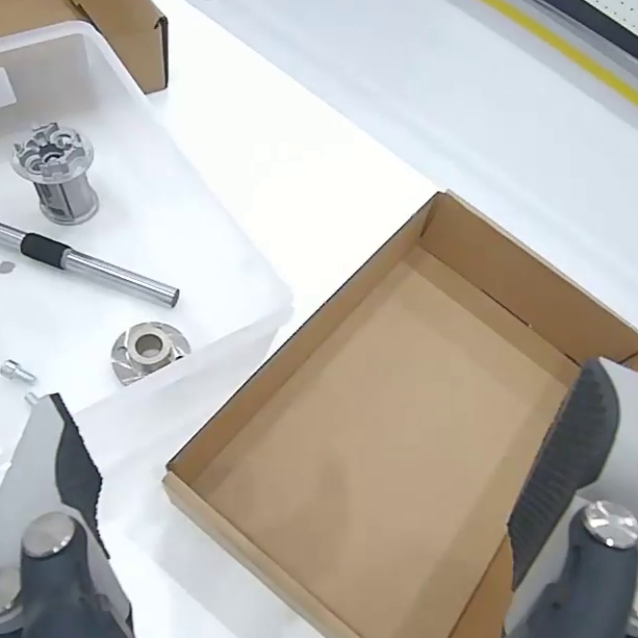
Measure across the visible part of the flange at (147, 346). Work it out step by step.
Physical size ≈ 4.9 cm
Edges: (111, 366), (178, 331)
Apparent size = sqrt((178 - 111)^2 + (366 - 331)^2) = 76 px
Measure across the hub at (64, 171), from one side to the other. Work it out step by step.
Physical size ≈ 5.3 cm
Edges: (35, 191), (93, 153)
Apparent size = sqrt((93 - 35)^2 + (191 - 153)^2) = 69 px
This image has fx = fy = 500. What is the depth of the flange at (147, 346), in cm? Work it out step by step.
Depth = focal length * physical size / apparent size = 500 * 4.9 / 76 = 32.2 cm
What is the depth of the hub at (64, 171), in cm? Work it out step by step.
Depth = focal length * physical size / apparent size = 500 * 5.3 / 69 = 38.4 cm
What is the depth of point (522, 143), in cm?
132.9
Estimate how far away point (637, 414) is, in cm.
8.4
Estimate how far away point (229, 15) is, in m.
1.35
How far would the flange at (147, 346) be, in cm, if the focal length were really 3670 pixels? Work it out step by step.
Depth = focal length * physical size / apparent size = 3670 * 4.9 / 76 = 236.6 cm
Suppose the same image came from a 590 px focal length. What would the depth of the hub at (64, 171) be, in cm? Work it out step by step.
Depth = focal length * physical size / apparent size = 590 * 5.3 / 69 = 45.3 cm
